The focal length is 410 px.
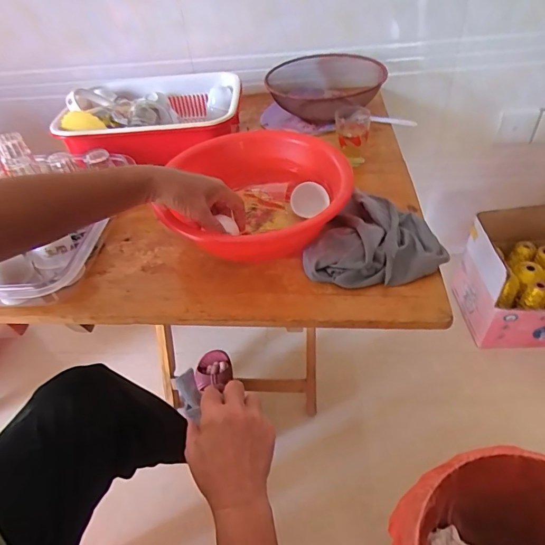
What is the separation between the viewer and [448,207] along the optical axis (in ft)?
3.987

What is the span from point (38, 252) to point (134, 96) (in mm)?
454

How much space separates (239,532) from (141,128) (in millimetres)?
603

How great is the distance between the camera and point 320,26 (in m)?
0.963

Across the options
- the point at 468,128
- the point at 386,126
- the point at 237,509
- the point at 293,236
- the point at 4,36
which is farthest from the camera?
the point at 468,128

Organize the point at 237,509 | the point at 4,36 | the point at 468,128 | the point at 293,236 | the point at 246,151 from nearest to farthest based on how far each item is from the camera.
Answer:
the point at 237,509 < the point at 293,236 < the point at 246,151 < the point at 4,36 < the point at 468,128

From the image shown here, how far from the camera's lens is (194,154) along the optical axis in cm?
63.3

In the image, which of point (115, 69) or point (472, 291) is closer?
point (115, 69)

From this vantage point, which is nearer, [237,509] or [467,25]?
[237,509]

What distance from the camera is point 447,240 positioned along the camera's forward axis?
50.43 inches

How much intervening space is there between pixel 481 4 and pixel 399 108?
27.6cm

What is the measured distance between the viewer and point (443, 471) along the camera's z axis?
0.568 meters

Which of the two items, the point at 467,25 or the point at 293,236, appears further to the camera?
the point at 467,25

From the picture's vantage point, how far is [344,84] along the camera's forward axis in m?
0.956

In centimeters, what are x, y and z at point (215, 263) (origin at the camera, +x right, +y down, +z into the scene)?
(-7.8, -1.3, 56.3)

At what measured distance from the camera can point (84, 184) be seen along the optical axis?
417 millimetres

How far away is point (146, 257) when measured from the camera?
57.9 cm

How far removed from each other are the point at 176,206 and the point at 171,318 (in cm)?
13.7

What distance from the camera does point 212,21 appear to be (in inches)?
37.87

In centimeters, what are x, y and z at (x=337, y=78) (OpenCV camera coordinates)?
(14.9, -44.4, 94.1)

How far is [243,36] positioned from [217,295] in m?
0.769

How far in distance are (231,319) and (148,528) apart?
1.941 ft

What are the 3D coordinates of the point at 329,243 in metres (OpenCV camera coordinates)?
(0.073, -0.037, 0.525)
